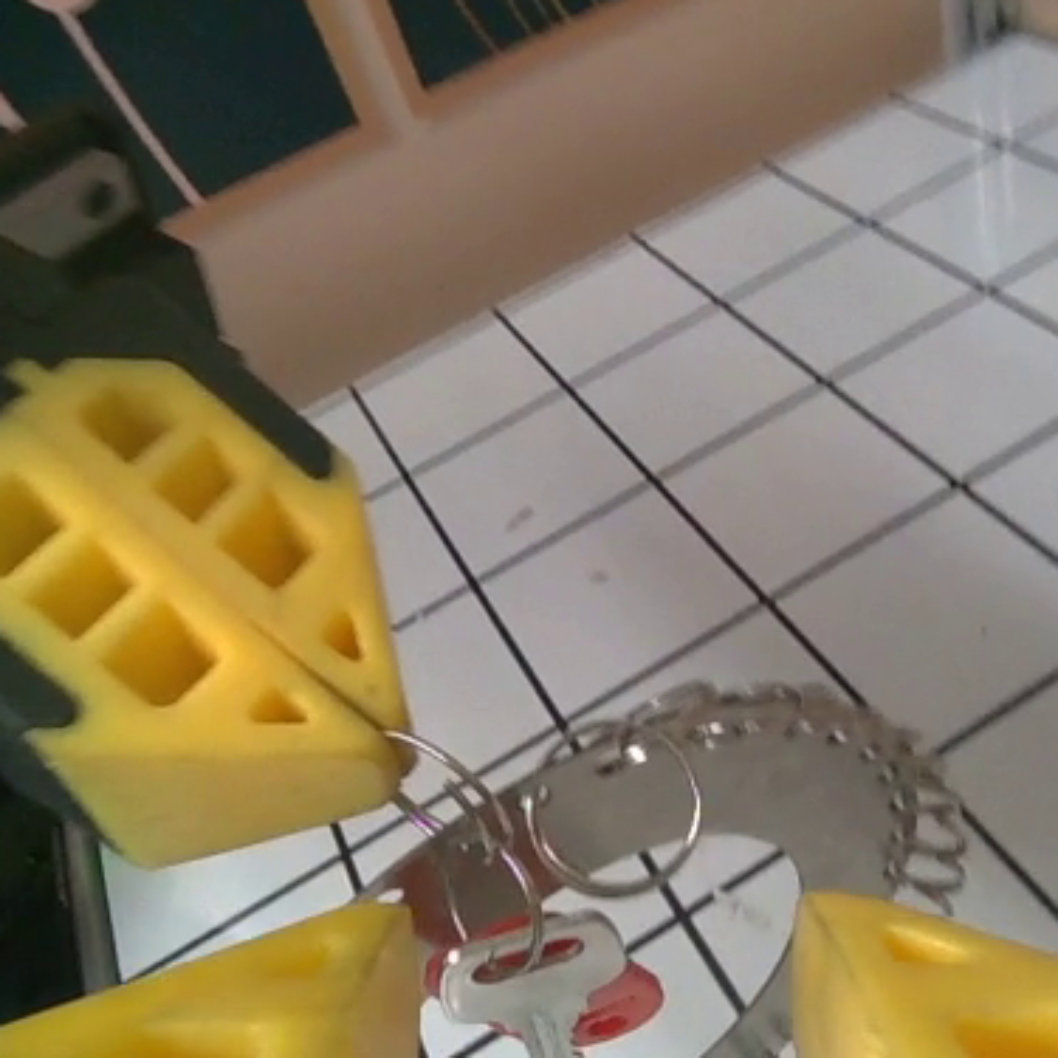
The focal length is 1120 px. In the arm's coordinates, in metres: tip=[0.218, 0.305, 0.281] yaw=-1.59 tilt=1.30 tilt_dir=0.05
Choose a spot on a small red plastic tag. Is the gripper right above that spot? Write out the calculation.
Small red plastic tag: pixel (622, 1002)
Where the gripper would land: below the picture
Offset right in the picture ≈ -0.015 m
Offset up in the picture ≈ 0.027 m
Picture right, in the arm's axes = (cos(yaw), sin(yaw)) = (cos(-1.59), sin(-1.59)) = (-0.019, -1.000)
Picture up, in the arm's axes = (-sin(yaw), cos(yaw)) = (1.000, -0.019)
Move = offset right * picture right + offset up * picture up = -0.015 * (-0.019, -1.000) + 0.027 * (1.000, -0.019) = (0.027, 0.014) m
Target = tip + move = (0.218, 0.305) + (0.027, 0.014) = (0.245, 0.319) m
Length of the move = sqrt(0.027^2 + 0.014^2) = 0.030 m
Lined up (within 0.02 m)? 0.030 >= 0.02, so no
